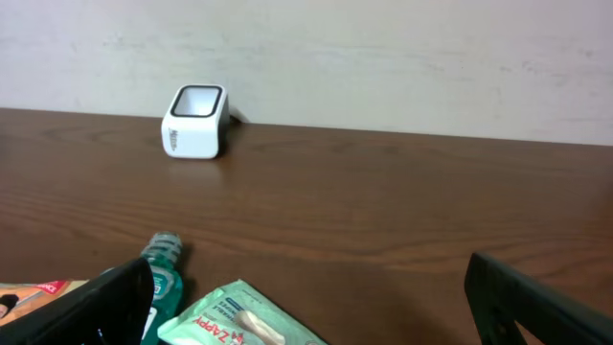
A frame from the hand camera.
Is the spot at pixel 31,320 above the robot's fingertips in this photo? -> no
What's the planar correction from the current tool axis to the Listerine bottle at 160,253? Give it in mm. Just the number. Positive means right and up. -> -131, -113
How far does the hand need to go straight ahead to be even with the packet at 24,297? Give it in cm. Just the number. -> 9.1
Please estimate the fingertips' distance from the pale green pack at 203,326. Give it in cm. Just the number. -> 15.8
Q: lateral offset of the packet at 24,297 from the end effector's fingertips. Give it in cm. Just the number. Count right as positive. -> -20.2
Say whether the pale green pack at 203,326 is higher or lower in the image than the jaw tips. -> lower
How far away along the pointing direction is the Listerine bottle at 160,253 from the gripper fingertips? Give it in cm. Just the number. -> 15.2
